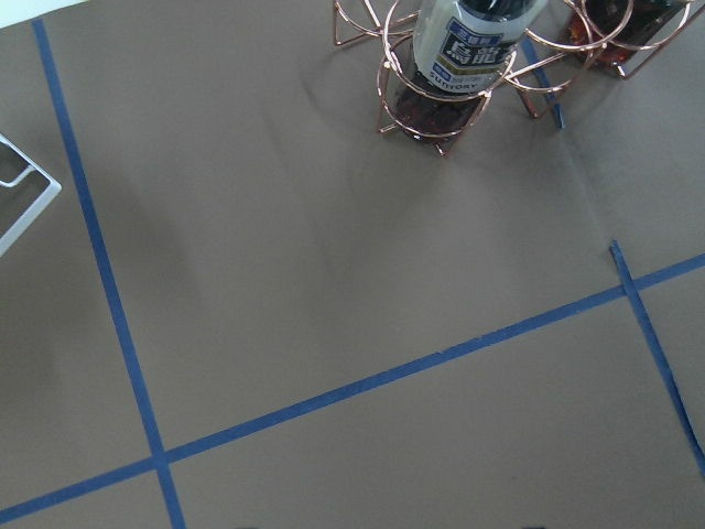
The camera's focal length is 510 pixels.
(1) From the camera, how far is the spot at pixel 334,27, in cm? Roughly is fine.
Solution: Roughly 44 cm
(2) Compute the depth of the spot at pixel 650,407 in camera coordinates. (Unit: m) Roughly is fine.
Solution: Roughly 0.41 m
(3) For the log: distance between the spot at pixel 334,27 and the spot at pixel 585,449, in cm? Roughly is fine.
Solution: Roughly 40 cm
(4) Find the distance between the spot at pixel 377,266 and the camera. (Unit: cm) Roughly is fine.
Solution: Roughly 42 cm
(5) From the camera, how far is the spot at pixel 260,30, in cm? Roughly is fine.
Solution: Roughly 45 cm
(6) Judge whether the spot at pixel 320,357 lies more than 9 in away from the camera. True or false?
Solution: True
